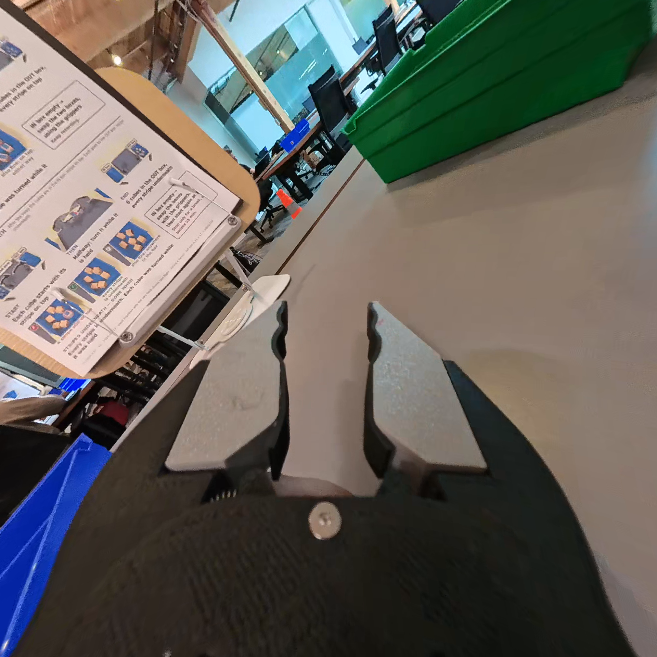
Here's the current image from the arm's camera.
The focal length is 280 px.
- camera-to-point at column 496, row 263 distance: 0.200 m.
- sensor-to-point at column 521, row 133 distance: 0.279 m.
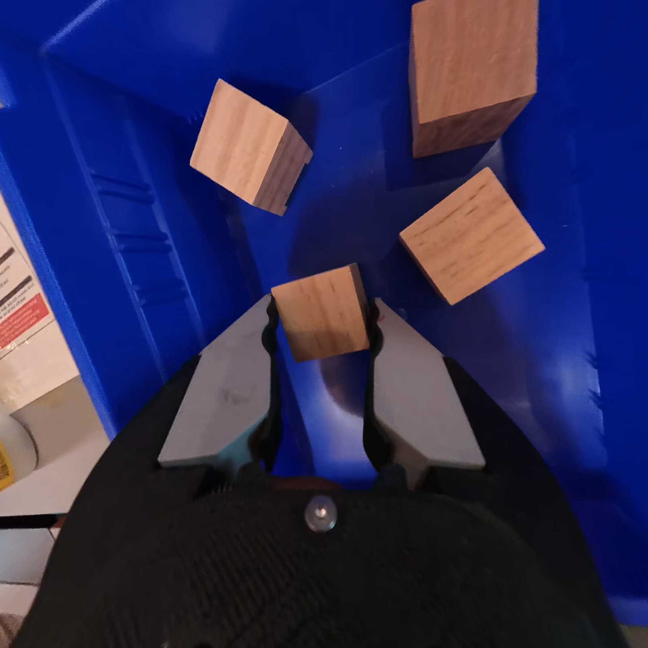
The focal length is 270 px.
- camera-to-point at column 234, row 260 distance: 0.175 m.
- sensor-to-point at column 627, row 511 distance: 0.144 m.
